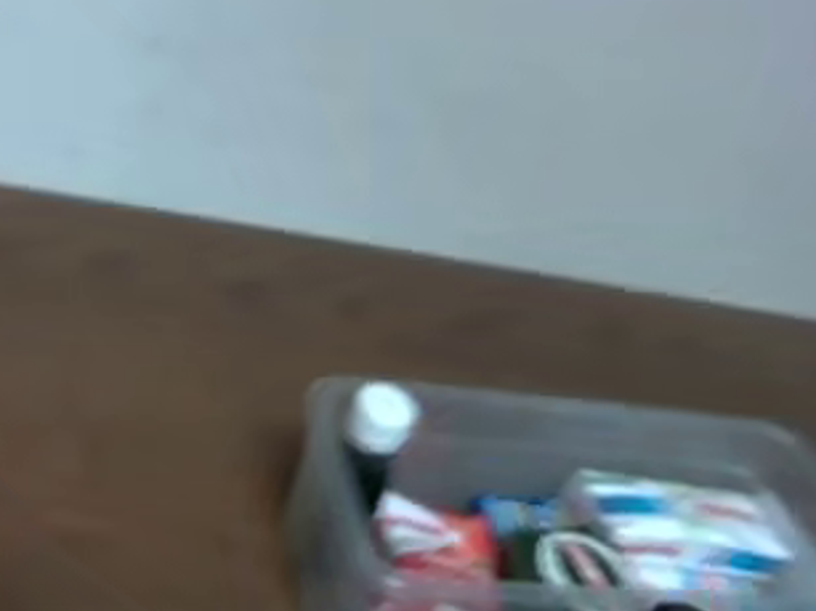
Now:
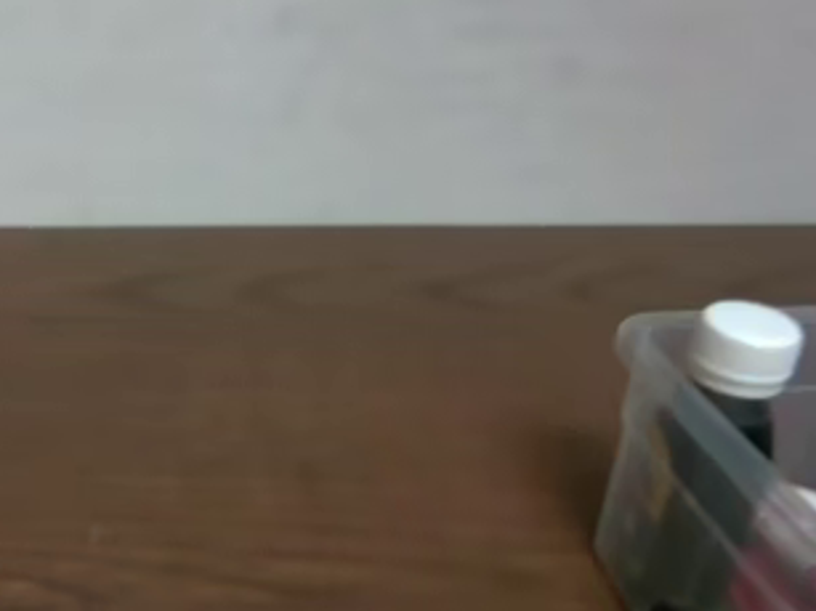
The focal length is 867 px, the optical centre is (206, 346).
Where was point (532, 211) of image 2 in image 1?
[329, 228]
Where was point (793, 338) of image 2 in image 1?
[408, 419]
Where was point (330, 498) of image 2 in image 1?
[108, 464]
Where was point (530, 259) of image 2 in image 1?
[316, 272]
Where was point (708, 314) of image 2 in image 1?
[361, 394]
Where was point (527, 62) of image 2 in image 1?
[341, 113]
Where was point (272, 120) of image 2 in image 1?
[125, 122]
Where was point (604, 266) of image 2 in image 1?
[371, 289]
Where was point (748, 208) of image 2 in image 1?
[495, 253]
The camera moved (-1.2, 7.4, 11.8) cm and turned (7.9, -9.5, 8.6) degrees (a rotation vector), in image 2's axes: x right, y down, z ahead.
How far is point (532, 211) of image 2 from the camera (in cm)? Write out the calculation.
Same point in image 1: (329, 228)
Lens distortion: small
Corrected for the turn = (329, 228) rotated by (-7.9, 9.5, -8.6) degrees = (467, 318)
Shift in y = 318 - 211 = 107 px
Pixels from centre = 318 - 346 = -28 px
Depth = (focal length * move down - pixels from centre * move ahead) / shift = (867 * 7.4 - (-28) * 11.8) / 107 = (6415.8 - (-330.4)) / 107 = 6746.2 / 107 = 63.0 cm
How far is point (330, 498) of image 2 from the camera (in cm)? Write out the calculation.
Same point in image 1: (108, 464)
Lens distortion: small
Corrected for the turn = (108, 464) rotated by (-7.9, 9.5, -8.6) degrees = (280, 591)
Shift in y = 591 - 498 = 93 px
Pixels from centre = 591 - 346 = 245 px
Depth = (focal length * move down - pixels from centre * move ahead) / shift = (867 * 7.4 - 245 * 11.8) / 93 = (6415.8 - 2891) / 93 = 3524.8 / 93 = 37.9 cm
